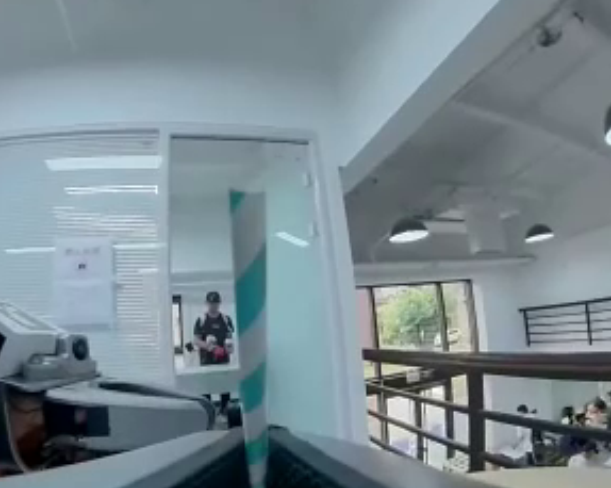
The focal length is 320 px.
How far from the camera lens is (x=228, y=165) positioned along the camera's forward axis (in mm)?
1914

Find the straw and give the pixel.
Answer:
(250, 335)

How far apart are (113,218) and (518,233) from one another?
22.176ft

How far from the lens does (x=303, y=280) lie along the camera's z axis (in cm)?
194.0

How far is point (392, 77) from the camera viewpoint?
1518 mm

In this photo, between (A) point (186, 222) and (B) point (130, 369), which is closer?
(B) point (130, 369)

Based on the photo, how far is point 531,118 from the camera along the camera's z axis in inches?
144.59

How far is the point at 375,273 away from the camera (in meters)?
5.24

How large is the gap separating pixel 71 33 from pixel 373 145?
1.91 m

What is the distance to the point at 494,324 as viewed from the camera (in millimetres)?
6050

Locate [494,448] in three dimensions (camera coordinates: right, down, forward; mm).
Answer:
(3994, 4076, 5493)

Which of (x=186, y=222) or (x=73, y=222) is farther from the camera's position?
(x=186, y=222)

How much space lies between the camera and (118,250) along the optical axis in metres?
1.47

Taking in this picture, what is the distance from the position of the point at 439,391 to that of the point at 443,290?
191.5cm

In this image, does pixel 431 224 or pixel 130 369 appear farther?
pixel 431 224

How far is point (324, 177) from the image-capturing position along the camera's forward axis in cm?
194.6

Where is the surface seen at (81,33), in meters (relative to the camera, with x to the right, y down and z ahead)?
(-1.438, -1.446, 1.637)

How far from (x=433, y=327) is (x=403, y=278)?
51.15 inches
